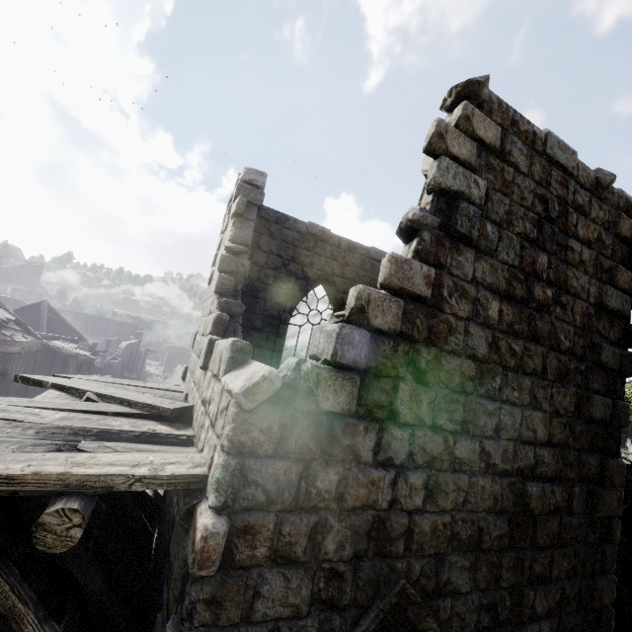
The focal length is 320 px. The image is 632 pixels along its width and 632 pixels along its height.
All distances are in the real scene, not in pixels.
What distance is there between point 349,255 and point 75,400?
7263mm

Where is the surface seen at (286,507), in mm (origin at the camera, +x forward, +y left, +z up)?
(2617, 241, -1583)

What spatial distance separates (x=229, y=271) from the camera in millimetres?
6098

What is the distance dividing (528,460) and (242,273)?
5.38 meters

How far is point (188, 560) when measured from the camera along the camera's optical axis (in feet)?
7.80

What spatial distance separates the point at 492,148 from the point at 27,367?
28.2m

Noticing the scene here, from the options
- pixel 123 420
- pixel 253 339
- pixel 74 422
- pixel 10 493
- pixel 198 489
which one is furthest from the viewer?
pixel 253 339

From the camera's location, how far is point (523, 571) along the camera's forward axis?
3816 millimetres

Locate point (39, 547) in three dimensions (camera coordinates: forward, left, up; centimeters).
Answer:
(208, 182, -153)

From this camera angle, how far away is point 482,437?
360cm

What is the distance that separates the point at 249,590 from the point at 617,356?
582 cm

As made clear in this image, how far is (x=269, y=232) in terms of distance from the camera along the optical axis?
8.42 meters

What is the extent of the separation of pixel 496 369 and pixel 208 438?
329 cm

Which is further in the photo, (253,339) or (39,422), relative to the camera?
(253,339)

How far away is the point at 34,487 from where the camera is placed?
7.38 ft

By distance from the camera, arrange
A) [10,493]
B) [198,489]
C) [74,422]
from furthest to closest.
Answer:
[74,422] → [198,489] → [10,493]

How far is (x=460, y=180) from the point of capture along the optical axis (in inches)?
138

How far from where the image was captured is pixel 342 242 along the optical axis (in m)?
9.34

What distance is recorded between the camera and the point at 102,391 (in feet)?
15.8

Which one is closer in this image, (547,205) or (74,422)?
(74,422)

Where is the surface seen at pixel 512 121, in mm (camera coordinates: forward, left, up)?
(4023, -2496, 2471)

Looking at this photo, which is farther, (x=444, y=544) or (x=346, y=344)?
(x=444, y=544)

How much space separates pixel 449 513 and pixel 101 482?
3.31 m
